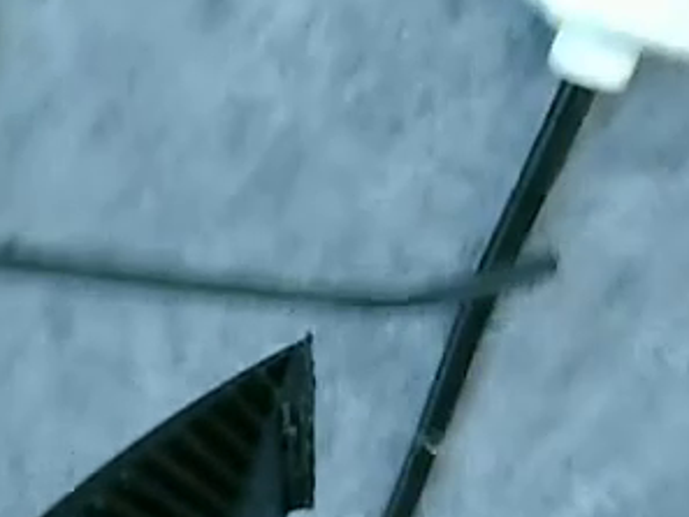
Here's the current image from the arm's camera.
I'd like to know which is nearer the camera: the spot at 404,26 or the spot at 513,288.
The spot at 404,26 is closer.

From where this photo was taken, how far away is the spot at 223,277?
I'd say 16.2 cm.

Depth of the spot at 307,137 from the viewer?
15.2 cm or so.

